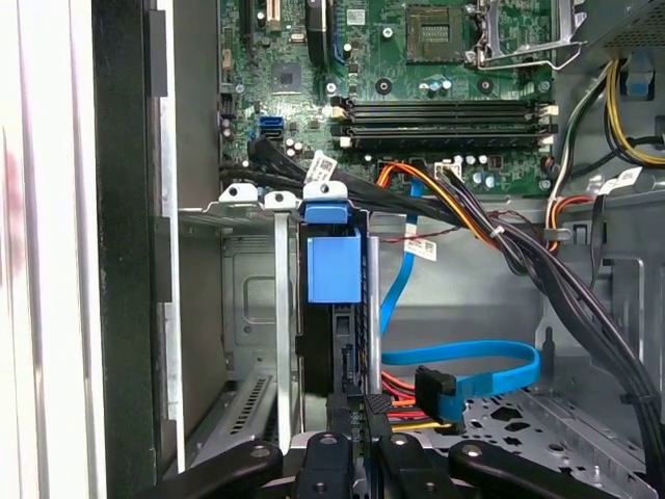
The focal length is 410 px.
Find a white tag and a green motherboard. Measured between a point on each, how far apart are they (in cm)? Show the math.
White tag: at (322, 166), depth ≈ 23.2 cm
Green motherboard: at (398, 52), depth ≈ 30.2 cm
Gap in the image plane ≈ 11.4 cm
Depth gap = 30.2 - 23.2 = 7.0 cm
Straight-line distance = √(gap in the image plane² + depth gap²) = √(11.4² + 7.0²) = 13.4 cm
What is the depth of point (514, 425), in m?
0.26
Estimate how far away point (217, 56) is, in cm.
30.1
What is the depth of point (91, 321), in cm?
32.4
